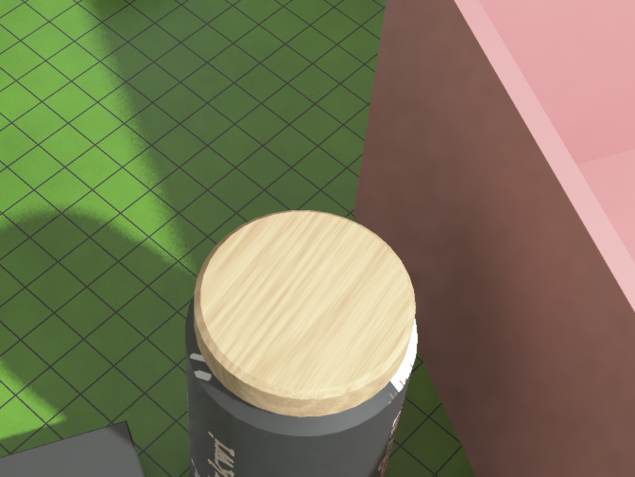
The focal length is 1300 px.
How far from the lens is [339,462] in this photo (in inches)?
16.03

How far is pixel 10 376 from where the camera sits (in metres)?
0.506

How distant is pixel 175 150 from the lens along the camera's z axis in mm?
574

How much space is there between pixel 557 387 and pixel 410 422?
0.378ft

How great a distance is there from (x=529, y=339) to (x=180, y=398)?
15.6cm

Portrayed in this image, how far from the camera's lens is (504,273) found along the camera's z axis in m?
0.417

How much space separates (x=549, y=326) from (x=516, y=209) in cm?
3.7

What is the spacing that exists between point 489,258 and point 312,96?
19.5 centimetres

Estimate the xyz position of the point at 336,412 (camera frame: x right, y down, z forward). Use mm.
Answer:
(6, 51, 383)

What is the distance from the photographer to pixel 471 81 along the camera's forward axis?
15.87 inches

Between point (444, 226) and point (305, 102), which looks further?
point (305, 102)

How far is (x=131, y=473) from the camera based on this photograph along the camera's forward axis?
1.512 ft

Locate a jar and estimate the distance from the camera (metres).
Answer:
(298, 350), 0.379 metres

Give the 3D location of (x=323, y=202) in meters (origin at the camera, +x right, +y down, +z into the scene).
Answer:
(0.003, -0.016, 0.564)

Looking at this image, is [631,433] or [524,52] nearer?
[631,433]

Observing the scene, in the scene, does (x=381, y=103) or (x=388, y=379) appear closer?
(x=388, y=379)

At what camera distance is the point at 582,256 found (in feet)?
1.182

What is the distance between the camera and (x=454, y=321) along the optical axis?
47.4 centimetres
